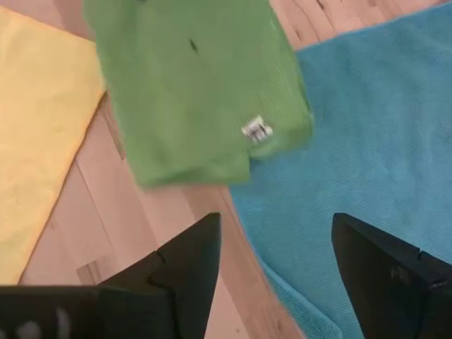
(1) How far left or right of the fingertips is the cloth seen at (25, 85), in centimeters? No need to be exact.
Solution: 25 cm to the left
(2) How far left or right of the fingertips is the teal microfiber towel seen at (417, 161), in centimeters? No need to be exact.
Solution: 15 cm to the right
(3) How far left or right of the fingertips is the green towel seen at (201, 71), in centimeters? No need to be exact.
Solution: 5 cm to the left
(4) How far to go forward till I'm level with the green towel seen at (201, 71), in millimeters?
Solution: 167 mm
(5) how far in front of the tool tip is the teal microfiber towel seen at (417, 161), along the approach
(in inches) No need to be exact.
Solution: 7 in
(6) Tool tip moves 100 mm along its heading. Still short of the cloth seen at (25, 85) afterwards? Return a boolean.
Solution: True
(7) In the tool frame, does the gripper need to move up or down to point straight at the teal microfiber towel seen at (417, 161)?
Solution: Down
